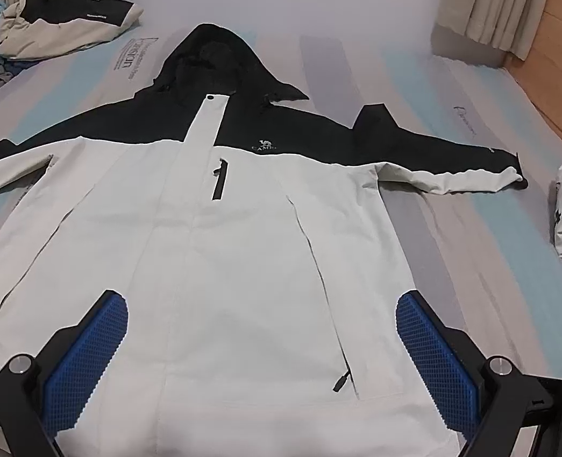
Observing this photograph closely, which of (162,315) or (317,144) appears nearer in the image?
(162,315)

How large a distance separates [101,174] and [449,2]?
127.0cm

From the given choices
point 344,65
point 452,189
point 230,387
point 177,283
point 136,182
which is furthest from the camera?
point 344,65

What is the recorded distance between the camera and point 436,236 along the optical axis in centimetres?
48.7

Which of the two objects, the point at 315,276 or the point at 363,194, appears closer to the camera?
the point at 315,276

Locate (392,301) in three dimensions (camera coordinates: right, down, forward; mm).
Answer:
(134, 89, 374)

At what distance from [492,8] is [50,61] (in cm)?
159.1

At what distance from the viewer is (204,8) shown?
94.0 cm

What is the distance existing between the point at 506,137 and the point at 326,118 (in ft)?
1.95

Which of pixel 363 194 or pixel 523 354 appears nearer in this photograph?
pixel 523 354

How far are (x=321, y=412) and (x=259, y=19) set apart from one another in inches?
45.84

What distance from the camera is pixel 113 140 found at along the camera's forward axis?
53.3 centimetres

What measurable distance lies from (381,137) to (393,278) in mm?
309

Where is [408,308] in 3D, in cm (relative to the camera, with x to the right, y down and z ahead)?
(4.4, 2.8, 10.5)

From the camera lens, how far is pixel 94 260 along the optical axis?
1.144ft

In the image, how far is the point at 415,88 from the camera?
2.939 feet

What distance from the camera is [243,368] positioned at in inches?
11.78

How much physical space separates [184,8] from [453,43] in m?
1.09

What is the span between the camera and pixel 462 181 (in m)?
0.60

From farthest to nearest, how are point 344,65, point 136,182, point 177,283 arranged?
point 344,65 → point 136,182 → point 177,283

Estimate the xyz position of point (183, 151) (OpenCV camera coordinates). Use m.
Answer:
(-0.164, -0.128, 0.525)

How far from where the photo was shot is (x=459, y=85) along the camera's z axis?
3.174 feet

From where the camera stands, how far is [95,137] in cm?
53.2
